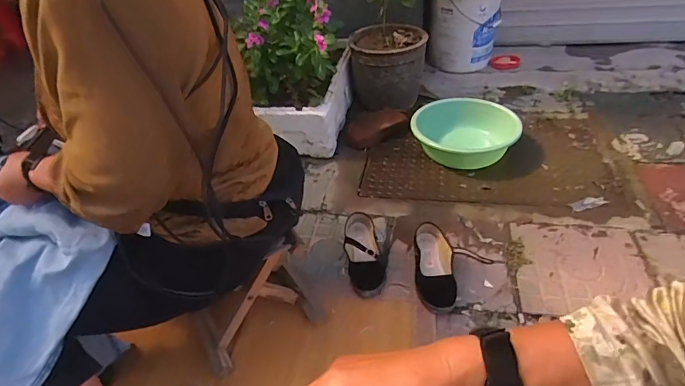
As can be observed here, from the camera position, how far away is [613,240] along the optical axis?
3.674 ft

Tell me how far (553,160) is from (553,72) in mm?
607

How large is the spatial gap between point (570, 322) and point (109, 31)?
1.659ft

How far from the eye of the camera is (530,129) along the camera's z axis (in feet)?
5.163

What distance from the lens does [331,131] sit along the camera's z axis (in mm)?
1501

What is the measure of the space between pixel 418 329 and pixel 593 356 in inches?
25.32

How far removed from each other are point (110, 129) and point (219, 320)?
636 millimetres

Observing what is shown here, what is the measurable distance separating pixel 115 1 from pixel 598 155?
1.414 metres

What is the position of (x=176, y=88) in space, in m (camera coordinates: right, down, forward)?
(-0.197, -0.124, 0.532)

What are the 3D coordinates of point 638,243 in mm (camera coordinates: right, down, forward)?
(734, 126, 1103)

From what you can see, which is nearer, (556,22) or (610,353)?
(610,353)

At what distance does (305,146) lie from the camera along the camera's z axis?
1.508m

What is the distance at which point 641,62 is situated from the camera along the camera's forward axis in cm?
177.9

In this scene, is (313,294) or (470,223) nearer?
(313,294)

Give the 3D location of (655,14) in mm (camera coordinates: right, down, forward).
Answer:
(1318, -751, 1860)

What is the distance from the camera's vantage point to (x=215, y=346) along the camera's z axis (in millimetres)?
959

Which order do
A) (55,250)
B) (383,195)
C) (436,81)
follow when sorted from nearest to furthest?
1. (55,250)
2. (383,195)
3. (436,81)

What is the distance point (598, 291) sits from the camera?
1.011 m

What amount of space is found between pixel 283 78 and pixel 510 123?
2.629ft

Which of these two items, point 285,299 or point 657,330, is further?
point 285,299

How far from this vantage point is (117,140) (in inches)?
19.47

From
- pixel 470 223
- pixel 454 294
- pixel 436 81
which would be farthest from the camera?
pixel 436 81

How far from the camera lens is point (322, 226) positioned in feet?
4.058
